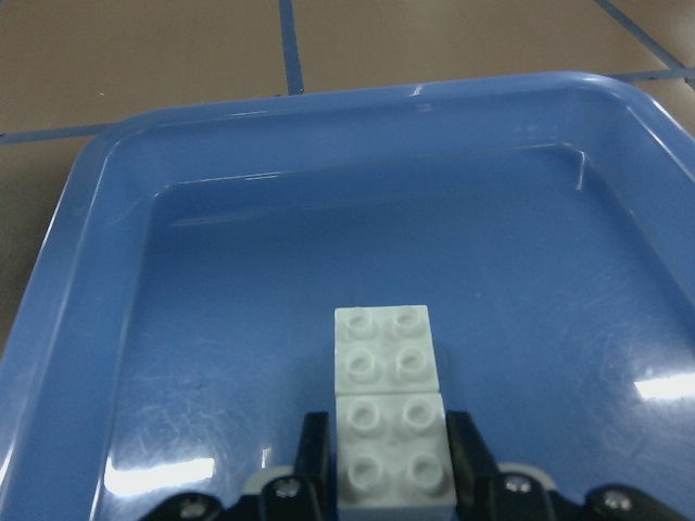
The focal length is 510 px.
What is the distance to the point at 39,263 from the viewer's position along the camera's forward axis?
18.0 cm

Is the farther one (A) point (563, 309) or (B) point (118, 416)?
(A) point (563, 309)

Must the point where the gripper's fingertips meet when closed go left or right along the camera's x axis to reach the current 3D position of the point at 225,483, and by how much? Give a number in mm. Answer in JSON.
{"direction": "left", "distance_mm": 51}

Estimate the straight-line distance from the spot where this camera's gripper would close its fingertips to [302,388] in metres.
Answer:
0.036

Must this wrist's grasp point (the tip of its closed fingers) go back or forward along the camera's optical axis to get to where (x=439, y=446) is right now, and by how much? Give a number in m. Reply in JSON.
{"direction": "back", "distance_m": 0.019}

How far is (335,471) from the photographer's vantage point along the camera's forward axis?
5.91 inches

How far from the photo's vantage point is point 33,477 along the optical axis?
140 mm

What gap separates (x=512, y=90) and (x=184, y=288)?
0.593 ft

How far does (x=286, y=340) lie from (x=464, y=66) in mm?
228

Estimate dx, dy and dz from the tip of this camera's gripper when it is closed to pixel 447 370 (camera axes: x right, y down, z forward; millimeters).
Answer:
(24, -18, 21)

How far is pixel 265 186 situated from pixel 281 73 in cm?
11.4

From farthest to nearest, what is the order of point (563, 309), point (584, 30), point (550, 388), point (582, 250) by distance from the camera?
1. point (584, 30)
2. point (582, 250)
3. point (563, 309)
4. point (550, 388)

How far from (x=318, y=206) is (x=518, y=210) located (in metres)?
0.094

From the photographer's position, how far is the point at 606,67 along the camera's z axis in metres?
0.321

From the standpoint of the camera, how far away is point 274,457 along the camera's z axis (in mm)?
163

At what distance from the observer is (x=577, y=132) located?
0.259m

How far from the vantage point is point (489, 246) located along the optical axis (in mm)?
220

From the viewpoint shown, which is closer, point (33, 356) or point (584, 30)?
point (33, 356)

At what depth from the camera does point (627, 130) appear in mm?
234

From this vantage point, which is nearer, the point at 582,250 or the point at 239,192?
the point at 582,250

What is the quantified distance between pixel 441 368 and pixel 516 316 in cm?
3.9

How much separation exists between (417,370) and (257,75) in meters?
0.244

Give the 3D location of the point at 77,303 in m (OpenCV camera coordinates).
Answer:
(-0.096, 0.015, 0.178)

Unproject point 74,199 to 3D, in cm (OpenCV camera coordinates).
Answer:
(-11.1, -2.5, 20.4)

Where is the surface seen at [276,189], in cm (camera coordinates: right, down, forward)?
(-3.6, -3.5, 25.0)

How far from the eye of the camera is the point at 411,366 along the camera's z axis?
158 millimetres

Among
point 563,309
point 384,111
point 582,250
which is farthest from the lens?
point 384,111
